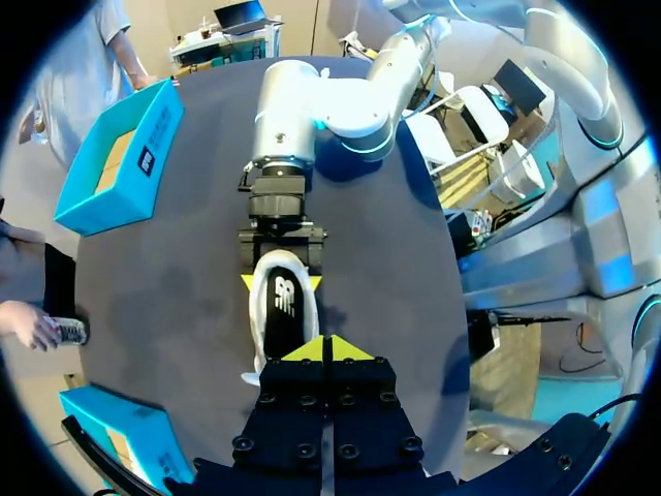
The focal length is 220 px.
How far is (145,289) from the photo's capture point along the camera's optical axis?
31.6cm

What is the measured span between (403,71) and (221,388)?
62.7cm

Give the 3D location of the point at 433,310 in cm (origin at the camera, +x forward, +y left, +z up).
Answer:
(38.0, -20.2, -11.2)

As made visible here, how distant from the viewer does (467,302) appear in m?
0.731

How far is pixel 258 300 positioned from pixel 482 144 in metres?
2.598

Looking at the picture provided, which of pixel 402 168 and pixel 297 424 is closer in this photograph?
pixel 297 424

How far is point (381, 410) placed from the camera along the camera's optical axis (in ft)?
0.200

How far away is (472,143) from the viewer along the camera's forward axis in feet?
5.579

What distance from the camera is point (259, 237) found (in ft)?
1.054

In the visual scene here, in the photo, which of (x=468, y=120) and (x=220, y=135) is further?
(x=468, y=120)

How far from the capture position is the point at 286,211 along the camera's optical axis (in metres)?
0.245

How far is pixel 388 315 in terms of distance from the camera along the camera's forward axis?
368mm

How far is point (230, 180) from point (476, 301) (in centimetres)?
87.6

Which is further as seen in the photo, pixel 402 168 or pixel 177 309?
pixel 402 168

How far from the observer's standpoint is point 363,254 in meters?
0.391

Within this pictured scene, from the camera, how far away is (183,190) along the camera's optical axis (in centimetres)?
38.0

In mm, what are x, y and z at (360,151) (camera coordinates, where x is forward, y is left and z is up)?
(339, -54, 172)

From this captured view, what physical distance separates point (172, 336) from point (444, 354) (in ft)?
1.714

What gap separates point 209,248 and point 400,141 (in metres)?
0.504

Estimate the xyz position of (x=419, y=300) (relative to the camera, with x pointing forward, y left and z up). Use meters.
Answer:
(0.382, -0.172, -0.090)

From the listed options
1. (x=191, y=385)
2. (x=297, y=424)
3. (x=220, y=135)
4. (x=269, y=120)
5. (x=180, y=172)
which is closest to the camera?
(x=297, y=424)

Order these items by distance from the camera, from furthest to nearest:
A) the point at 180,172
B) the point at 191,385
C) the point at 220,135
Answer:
1. the point at 220,135
2. the point at 180,172
3. the point at 191,385

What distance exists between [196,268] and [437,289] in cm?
46.0
